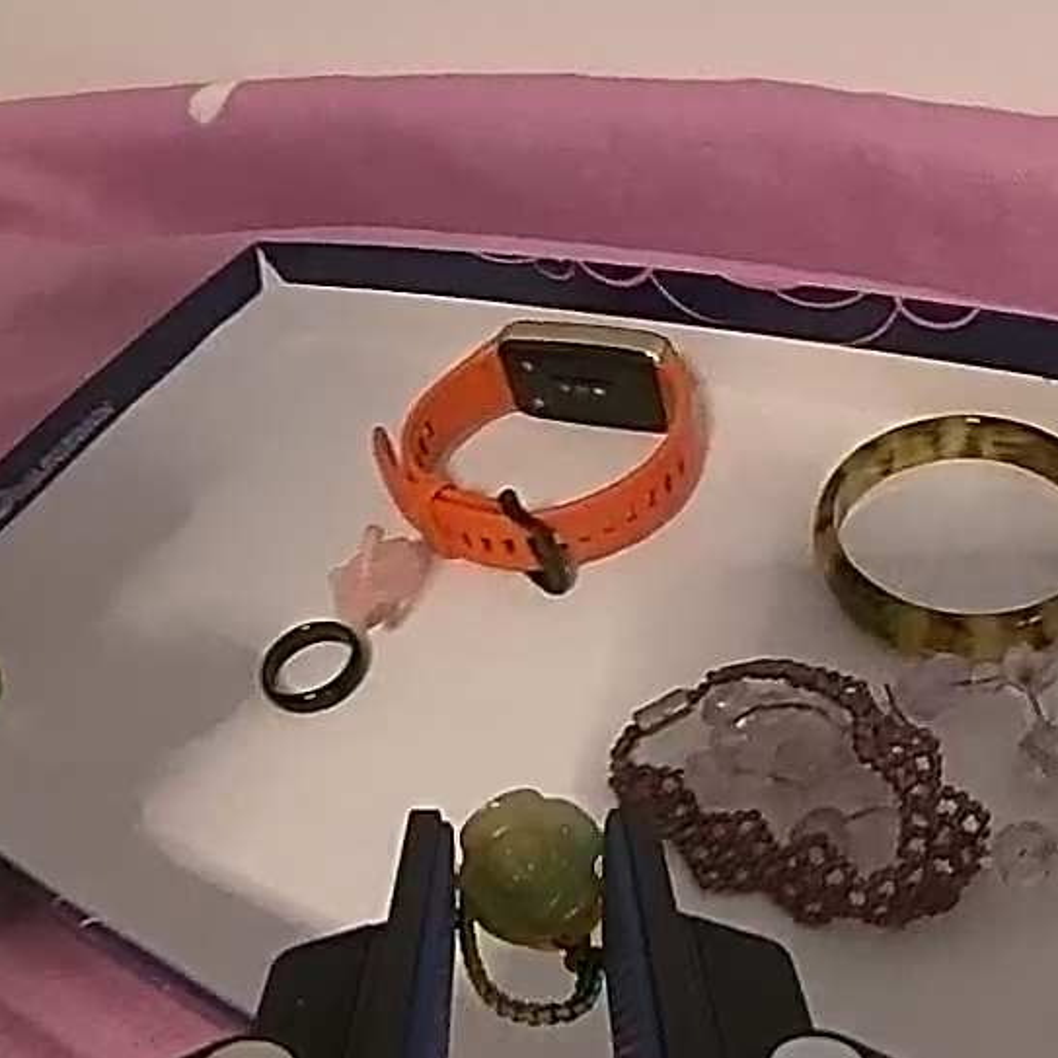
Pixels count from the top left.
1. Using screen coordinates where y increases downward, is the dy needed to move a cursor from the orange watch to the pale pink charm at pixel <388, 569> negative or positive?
positive
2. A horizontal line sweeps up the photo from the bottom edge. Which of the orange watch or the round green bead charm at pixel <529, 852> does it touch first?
the round green bead charm
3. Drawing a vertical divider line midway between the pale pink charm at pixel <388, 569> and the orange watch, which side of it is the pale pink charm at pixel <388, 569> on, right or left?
left
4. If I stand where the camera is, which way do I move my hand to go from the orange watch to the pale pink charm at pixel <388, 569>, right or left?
left
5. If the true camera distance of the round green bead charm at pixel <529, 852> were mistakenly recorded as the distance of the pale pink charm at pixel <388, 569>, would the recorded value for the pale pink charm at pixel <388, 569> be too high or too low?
too low
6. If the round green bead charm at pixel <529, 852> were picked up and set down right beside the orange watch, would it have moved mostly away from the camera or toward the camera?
away from the camera
